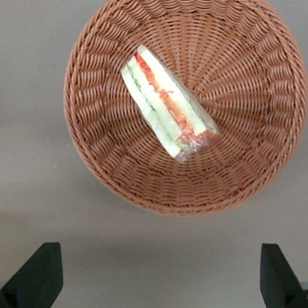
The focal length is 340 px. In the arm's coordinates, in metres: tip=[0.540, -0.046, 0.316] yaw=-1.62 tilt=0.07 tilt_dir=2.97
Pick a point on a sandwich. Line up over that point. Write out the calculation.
Sandwich: at (168, 106)
Going straight down, the gripper lands at: (177, 149)
Error right in the picture ≈ -0.009 m
Error up in the picture ≈ 0.040 m
Picture right, in the arm's axes = (cos(yaw), sin(yaw)) = (cos(-1.62), sin(-1.62)) = (-0.049, -0.999)
Picture up, in the arm's axes = (-sin(yaw), cos(yaw)) = (0.999, -0.049)
Move = error right × picture right + error up × picture up = -0.009 × (-0.049, -0.999) + 0.040 × (0.999, -0.049) = (0.040, 0.007) m
Goal = tip + move = (0.540, -0.046) + (0.040, 0.007) = (0.580, -0.039) m
Distance to move = √(0.040² + 0.007²) = 0.041 m
Lined up before moving (within 0.02 m)? 0.041 ≥ 0.02, so no
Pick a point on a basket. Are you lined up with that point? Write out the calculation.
Basket: at (276, 56)
Going straight down, the gripper lands at: (177, 149)
Error right in the picture ≈ 0.118 m
Error up in the picture ≈ 0.092 m
Picture right, in the arm's axes = (cos(yaw), sin(yaw)) = (cos(-1.62), sin(-1.62)) = (-0.049, -0.999)
Picture up, in the arm's axes = (-sin(yaw), cos(yaw)) = (0.999, -0.049)
Move = error right × picture right + error up × picture up = 0.118 × (-0.049, -0.999) + 0.092 × (0.999, -0.049) = (0.086, -0.122) m
Goal = tip + move = (0.540, -0.046) + (0.086, -0.122) = (0.626, -0.168) m
Distance to move = √(0.086² + (-0.122)²) = 0.149 m
Lined up (within 0.02 m)? 0.149 ≥ 0.02, so no
